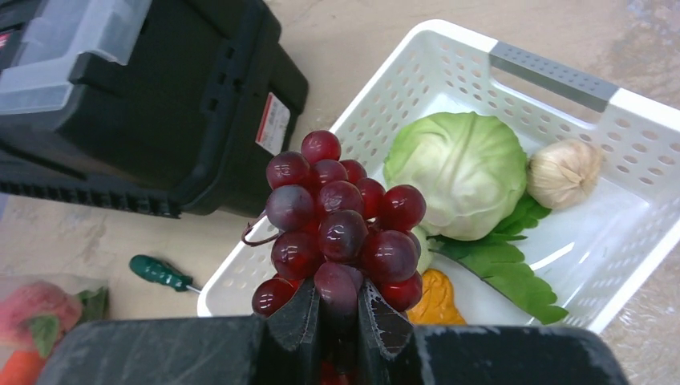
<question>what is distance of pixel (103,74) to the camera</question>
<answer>Around 207 millimetres.</answer>
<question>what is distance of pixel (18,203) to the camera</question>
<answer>Around 615 millimetres.</answer>
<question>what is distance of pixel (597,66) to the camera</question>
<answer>Around 285 millimetres.</answer>
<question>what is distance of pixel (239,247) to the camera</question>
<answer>Around 276 millimetres.</answer>
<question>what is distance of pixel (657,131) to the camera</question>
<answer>Around 189 millimetres.</answer>
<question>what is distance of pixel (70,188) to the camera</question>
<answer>Around 340 millimetres.</answer>
